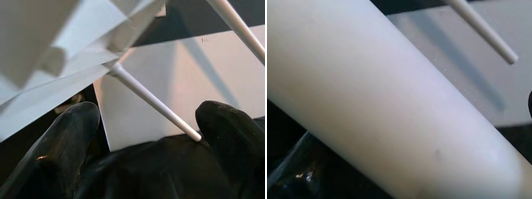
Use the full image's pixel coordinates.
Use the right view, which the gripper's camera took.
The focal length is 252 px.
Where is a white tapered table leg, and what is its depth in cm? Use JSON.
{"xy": [361, 93], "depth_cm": 5.5}
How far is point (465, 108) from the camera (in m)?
0.063
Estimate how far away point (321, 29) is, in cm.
5.4
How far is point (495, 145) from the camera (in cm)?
6.4
